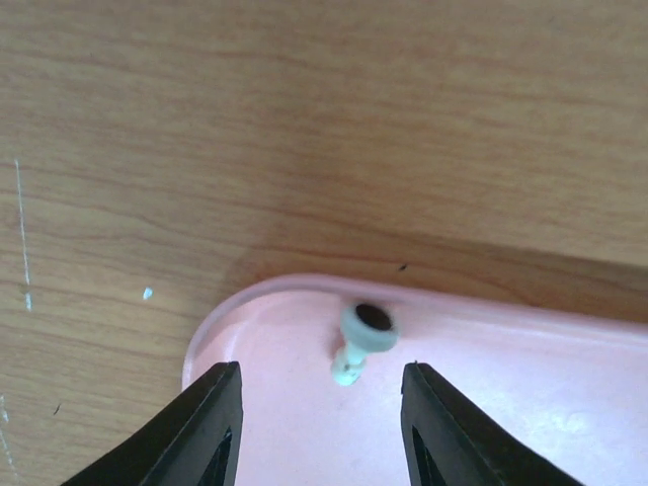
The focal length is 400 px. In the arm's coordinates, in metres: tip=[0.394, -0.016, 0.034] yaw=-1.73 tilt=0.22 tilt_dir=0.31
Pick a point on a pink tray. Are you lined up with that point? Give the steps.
Pink tray: pixel (561, 379)
Where the gripper would land: (329, 353)
Offset right in the picture ≈ 0.063 m
Offset up in the picture ≈ -0.005 m
Picture right, in the arm's axes = (cos(yaw), sin(yaw)) = (cos(-1.73), sin(-1.73)) = (-0.159, -0.987)
Picture up, in the arm's axes = (-sin(yaw), cos(yaw)) = (0.987, -0.159)
Move = offset right × picture right + offset up × picture up = 0.063 × (-0.159, -0.987) + (-0.005) × (0.987, -0.159) = (-0.015, -0.061) m
New position = tip + move = (0.394, -0.016) + (-0.015, -0.061) = (0.379, -0.077) m
Distance to move = √((-0.015)² + (-0.061)²) = 0.063 m
Lined up (within 0.02 m)? 0.063 ≥ 0.02, so no
